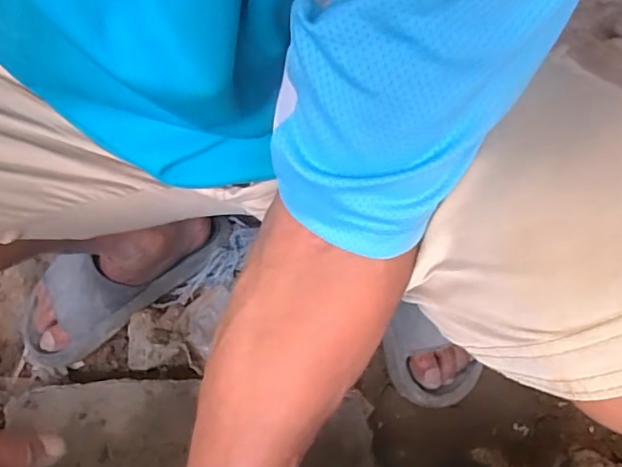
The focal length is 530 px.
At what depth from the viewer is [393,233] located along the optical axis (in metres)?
0.274

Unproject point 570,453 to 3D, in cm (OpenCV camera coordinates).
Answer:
(27.9, 23.8, 56.5)

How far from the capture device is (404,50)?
0.685ft

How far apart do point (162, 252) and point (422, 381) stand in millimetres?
329

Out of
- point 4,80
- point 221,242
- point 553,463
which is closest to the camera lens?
point 4,80

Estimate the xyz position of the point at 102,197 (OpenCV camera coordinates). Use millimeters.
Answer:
(-169, -29, 430)

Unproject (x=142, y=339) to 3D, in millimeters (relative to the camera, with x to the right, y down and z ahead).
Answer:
(-205, 129, 637)

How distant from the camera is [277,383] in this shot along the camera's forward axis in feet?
0.947

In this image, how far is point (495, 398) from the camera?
59.3 centimetres

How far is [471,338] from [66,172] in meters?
0.312

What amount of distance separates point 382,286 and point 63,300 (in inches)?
17.87

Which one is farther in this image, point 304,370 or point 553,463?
point 553,463

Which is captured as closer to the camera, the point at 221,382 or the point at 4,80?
the point at 221,382

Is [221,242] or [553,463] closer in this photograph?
[553,463]

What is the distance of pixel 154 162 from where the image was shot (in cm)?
36.6

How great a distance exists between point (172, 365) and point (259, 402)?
1.269ft

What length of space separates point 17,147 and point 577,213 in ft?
1.180

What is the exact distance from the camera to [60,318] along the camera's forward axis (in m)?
0.605

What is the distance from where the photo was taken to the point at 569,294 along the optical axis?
223mm

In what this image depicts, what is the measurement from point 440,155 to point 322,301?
0.099 m

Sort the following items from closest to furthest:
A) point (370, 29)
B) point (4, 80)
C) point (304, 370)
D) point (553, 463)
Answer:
point (370, 29)
point (304, 370)
point (4, 80)
point (553, 463)

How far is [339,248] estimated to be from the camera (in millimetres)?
288

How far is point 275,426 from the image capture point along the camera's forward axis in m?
0.289
